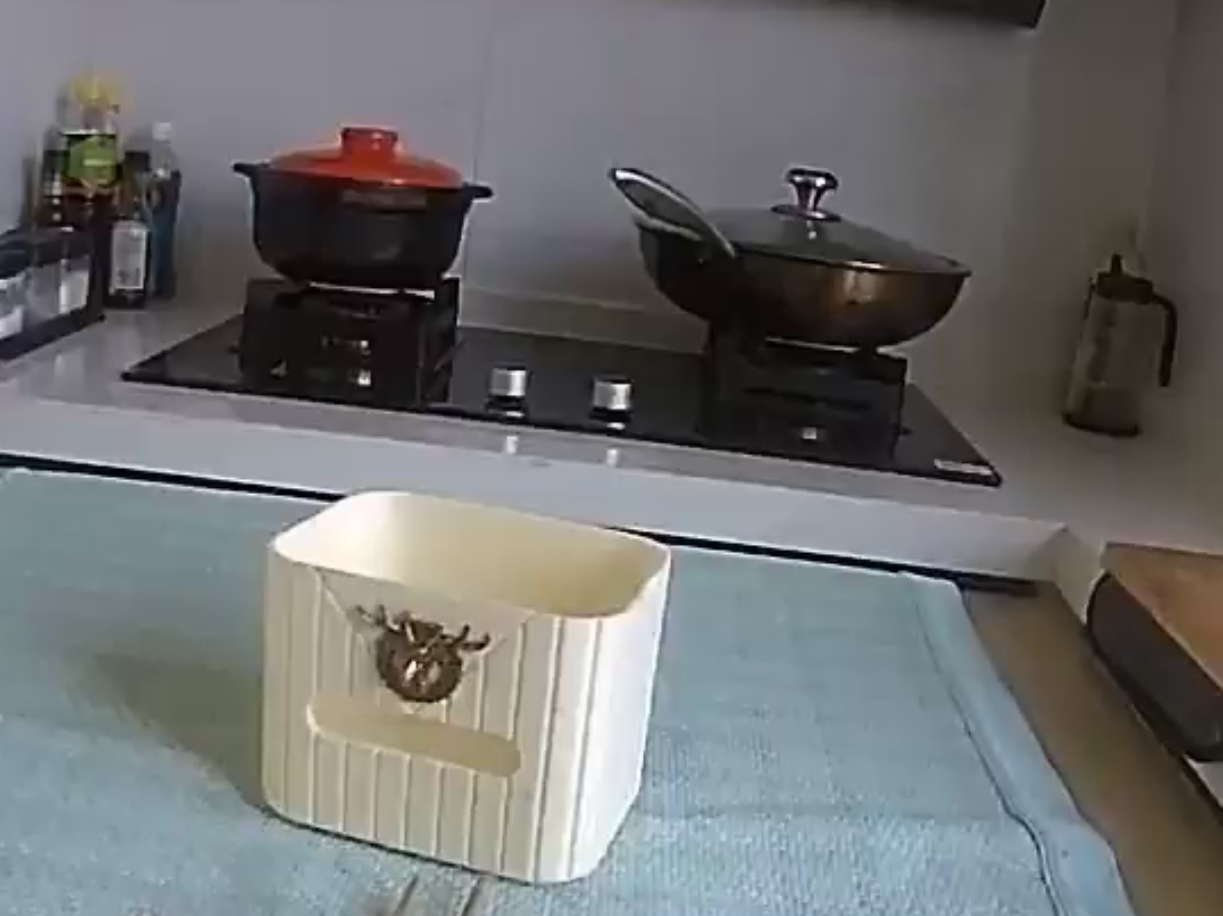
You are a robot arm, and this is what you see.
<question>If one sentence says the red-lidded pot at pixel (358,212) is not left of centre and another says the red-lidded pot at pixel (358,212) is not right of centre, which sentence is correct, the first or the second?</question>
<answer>The second</answer>
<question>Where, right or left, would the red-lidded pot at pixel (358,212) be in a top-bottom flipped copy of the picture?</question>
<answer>Left</answer>
